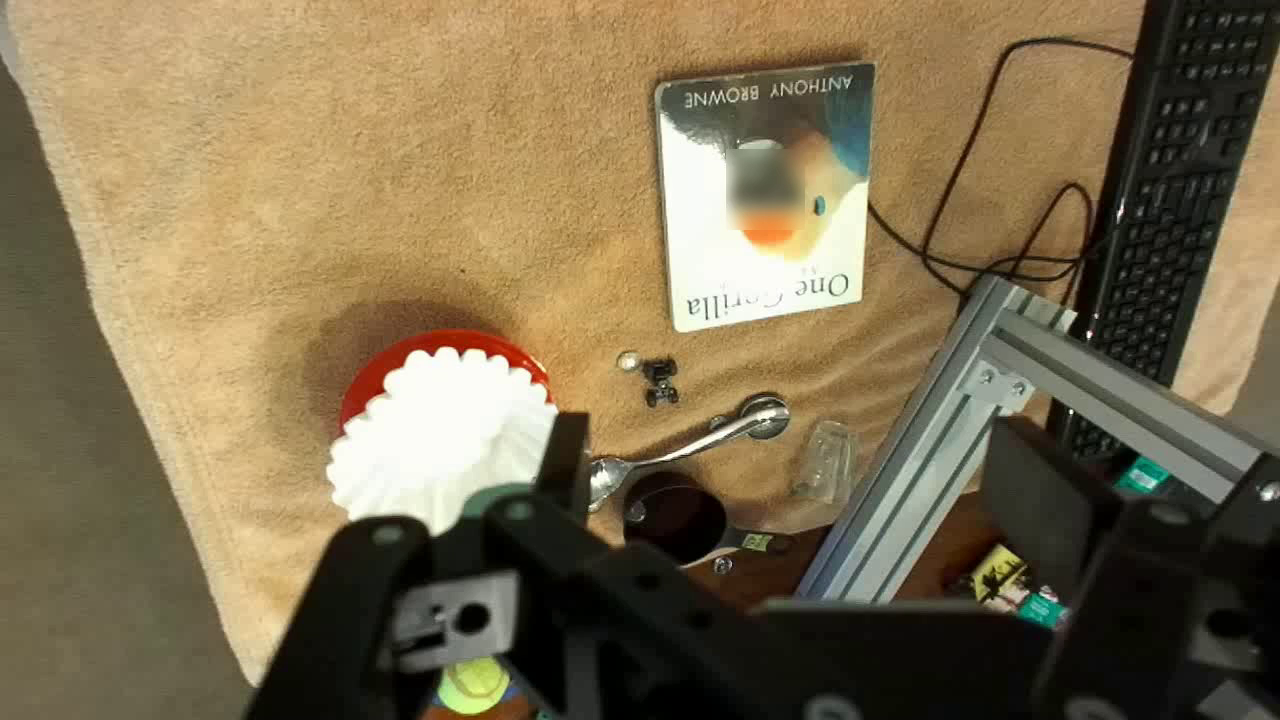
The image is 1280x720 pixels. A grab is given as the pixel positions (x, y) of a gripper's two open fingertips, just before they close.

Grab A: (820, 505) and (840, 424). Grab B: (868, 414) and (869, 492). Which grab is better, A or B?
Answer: A

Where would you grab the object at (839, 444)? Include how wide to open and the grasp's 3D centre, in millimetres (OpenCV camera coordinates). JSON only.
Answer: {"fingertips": [[795, 476], [860, 456]], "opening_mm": 66, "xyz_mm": [168, 96, 676]}

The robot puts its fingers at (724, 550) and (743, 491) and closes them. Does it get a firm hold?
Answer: Yes

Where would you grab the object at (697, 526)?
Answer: [[673, 557], [734, 493]]

